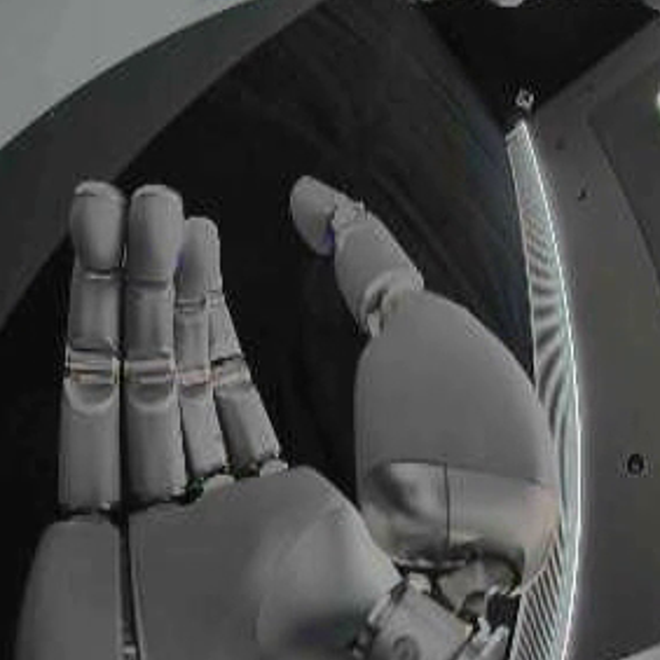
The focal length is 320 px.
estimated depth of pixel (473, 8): 2.18 m
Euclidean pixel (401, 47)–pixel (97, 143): 1.96 m
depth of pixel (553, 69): 2.27 m
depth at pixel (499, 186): 2.11 m
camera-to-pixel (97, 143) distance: 0.18 m
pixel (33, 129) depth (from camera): 0.10 m
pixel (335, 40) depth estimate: 1.12 m
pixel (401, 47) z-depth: 1.57 m
